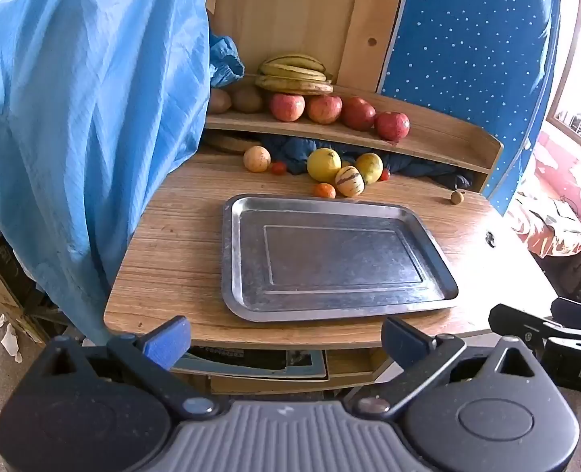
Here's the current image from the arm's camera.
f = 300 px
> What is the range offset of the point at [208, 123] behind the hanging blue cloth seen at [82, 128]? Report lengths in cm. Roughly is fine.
Approximately 23 centimeters.
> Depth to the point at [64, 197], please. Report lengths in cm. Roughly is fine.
Its depth is about 28 centimeters.
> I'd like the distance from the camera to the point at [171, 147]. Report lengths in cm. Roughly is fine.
40 centimeters from the camera.
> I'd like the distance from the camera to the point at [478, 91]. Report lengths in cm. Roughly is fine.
Estimated at 54 centimeters.
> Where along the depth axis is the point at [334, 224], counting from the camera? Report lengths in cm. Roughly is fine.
Somewhere near 42 centimeters.
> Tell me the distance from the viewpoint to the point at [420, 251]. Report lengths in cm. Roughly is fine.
Estimated at 40 centimeters.
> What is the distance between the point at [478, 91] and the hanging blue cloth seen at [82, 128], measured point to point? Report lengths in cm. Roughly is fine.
They're about 77 centimeters apart.
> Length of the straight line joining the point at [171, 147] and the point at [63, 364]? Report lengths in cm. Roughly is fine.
The distance is about 38 centimeters.
